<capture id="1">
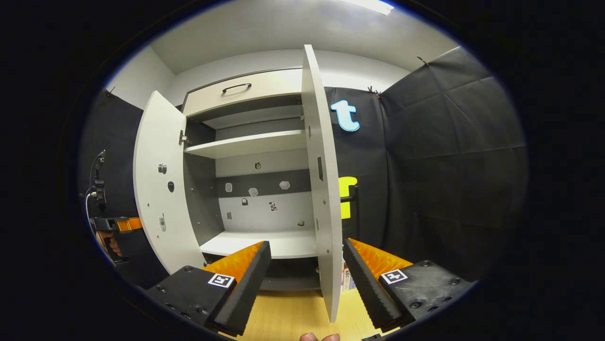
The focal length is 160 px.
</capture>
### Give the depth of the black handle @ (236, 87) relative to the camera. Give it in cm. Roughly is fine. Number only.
33

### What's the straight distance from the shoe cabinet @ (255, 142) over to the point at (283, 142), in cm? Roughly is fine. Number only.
8

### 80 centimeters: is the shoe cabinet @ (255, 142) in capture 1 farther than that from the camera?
no

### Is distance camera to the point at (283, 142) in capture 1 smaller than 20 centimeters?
no

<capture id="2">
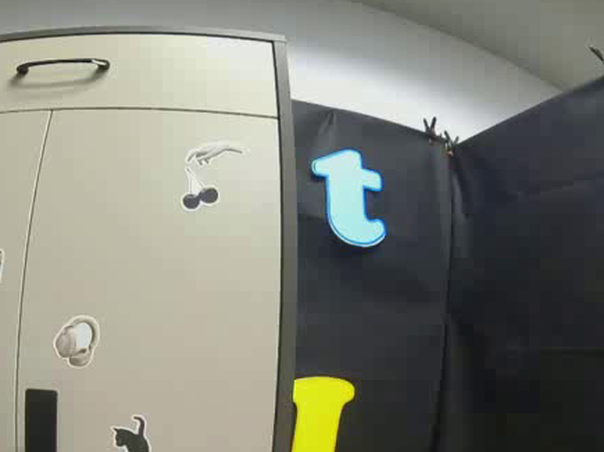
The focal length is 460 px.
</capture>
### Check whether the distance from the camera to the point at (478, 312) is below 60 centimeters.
no

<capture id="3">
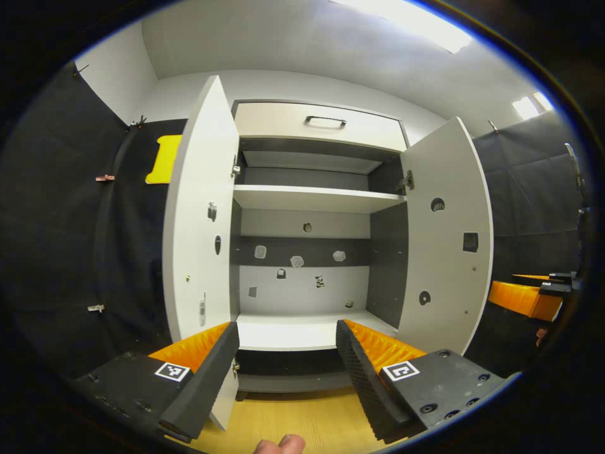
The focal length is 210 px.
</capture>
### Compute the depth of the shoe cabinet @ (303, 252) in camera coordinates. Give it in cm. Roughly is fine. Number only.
77

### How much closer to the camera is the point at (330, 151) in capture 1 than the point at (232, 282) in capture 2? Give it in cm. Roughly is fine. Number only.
28

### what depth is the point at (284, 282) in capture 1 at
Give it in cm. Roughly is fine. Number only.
38

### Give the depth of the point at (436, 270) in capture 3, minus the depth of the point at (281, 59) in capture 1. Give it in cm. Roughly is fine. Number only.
-54

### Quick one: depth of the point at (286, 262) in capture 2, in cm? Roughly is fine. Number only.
44

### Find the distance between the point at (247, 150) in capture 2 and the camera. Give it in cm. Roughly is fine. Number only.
47

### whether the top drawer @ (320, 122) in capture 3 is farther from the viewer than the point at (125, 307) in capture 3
no

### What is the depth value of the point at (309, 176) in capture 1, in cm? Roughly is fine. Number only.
58

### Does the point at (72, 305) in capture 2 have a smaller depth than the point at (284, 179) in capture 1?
yes

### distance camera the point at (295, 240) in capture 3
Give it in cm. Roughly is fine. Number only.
78

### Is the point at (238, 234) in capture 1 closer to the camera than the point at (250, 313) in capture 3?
yes

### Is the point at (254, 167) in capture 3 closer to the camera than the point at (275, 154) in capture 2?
no

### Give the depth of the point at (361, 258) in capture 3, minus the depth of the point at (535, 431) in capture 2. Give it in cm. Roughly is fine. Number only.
20

